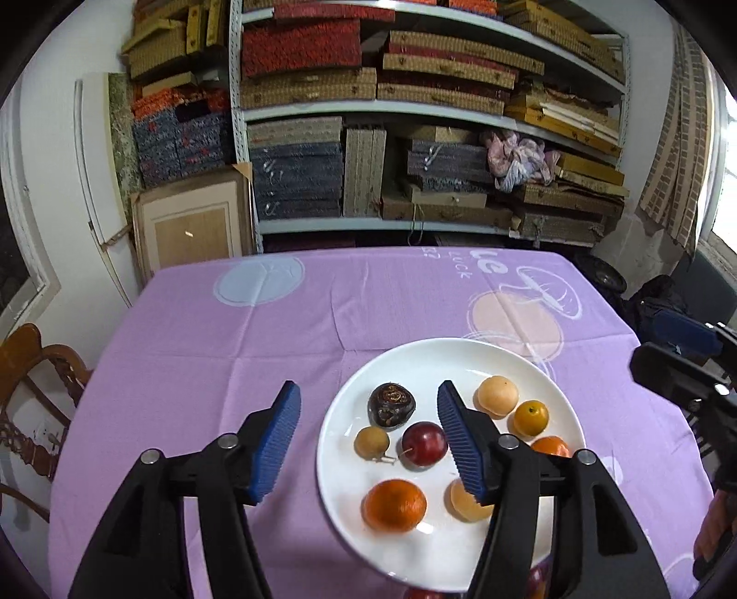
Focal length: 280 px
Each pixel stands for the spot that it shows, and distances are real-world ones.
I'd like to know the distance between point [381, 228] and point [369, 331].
Around 0.937 metres.
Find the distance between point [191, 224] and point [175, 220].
~0.094 metres
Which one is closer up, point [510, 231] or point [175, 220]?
Point [175, 220], I think.
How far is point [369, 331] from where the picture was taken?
I'd say 0.371 metres.
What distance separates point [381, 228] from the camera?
Around 1.217 metres.
